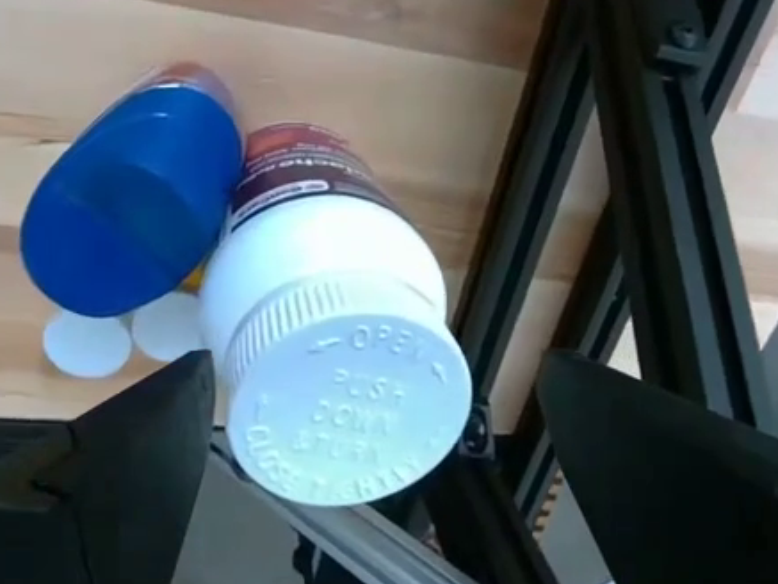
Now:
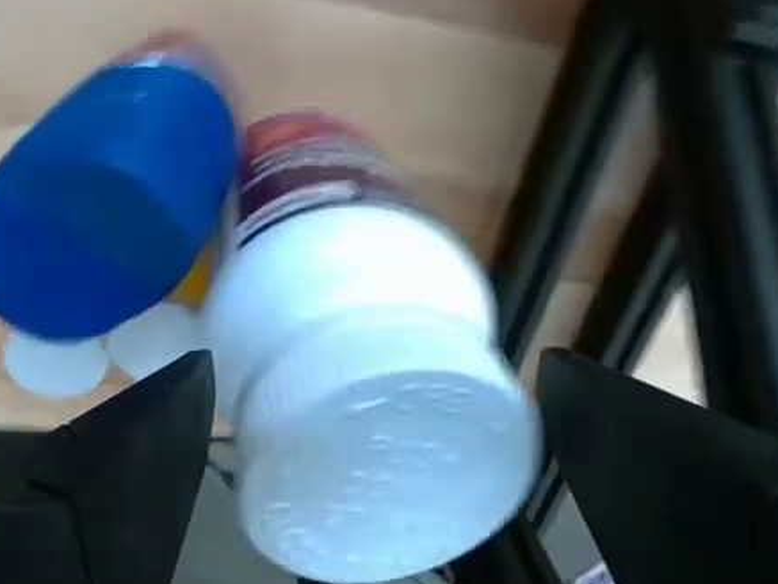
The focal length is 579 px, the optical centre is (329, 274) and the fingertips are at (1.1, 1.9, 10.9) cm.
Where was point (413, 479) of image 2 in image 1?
[370, 409]
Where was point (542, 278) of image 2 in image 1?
[518, 276]
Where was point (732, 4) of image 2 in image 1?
[652, 30]
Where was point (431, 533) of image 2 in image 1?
[387, 458]
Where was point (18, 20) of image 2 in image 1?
[50, 52]
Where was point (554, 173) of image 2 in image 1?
[524, 179]
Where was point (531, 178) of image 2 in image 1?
[503, 184]
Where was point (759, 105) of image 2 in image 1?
[682, 115]
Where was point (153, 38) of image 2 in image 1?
[170, 65]
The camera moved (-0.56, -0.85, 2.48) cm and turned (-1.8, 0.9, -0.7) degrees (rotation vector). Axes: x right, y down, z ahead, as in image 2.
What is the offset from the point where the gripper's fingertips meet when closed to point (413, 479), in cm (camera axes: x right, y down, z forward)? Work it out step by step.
Same point in image 1: (370, 409)
Lens distortion: small
Corrected for the turn = (370, 409) rotated by (1.8, -0.9, 0.7) degrees = (359, 390)
Parallax in y = 390 - 479 = -89 px
Pixels from centre = 390 - 274 = 116 px
Depth = (focal length * move down - pixels from centre * move ahead) / parallax = (579 * (-0.85) - 116 * 2.48) / (-89) = (-492.15 - 287.68) / (-89) = -779.83 / (-89) = 8.8 cm
Right of the camera = (x - centre x) * depth / focal length = (413 - 329) * 8.8 / 579 = 1.3 cm
Down from the camera = (y - centre y) * depth / focal length = (479 - 274) * 8.8 / 579 = 3.1 cm
Offset = (right, down, depth) - fingertips = (1.3, 3.1, 8.8) - (1.1, 1.9, 10.9) = (0.2, 1.2, -2.1) cm
Would the fingertips close on that exact spot? yes
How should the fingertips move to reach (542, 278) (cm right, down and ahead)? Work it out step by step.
Same point in image 1: (518, 276)
Lens distortion: small
Corrected for the turn = (518, 276) rotated by (1.8, -0.9, 0.7) degrees = (508, 260)
Parallax in x = 508 - 542 = -34 px
Pixels from centre = 508 - 329 = 179 px
Depth = (focal length * move right - pixels from centre * move ahead) / parallax = (579 * (-0.56) - 179 * 2.48) / (-34) = (-324.24 - 443.92) / (-34) = -768.16 / (-34) = 22.6 cm
Right of the camera = (x - centre x) * depth / focal length = (542 - 329) * 22.6 / 579 = 8.3 cm
Down from the camera = (y - centre y) * depth / focal length = (278 - 274) * 22.6 / 579 = 0.2 cm
Offset = (right, down, depth) - fingertips = (8.3, 0.2, 22.6) - (1.1, 1.9, 10.9) = (7.2, -1.7, 11.7) cm
Would the fingertips close on that exact spot? no
